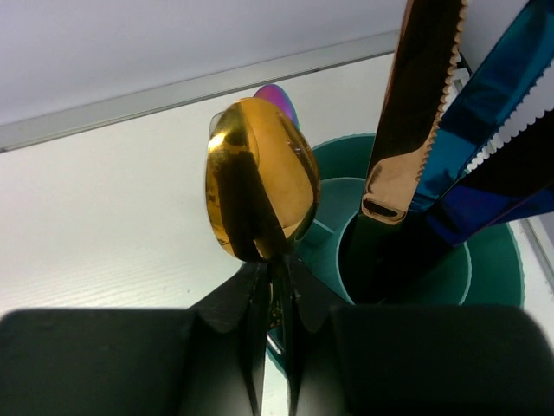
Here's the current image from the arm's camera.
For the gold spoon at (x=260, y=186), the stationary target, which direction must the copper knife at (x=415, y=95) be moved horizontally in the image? left
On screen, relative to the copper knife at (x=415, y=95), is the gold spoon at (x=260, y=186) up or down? down
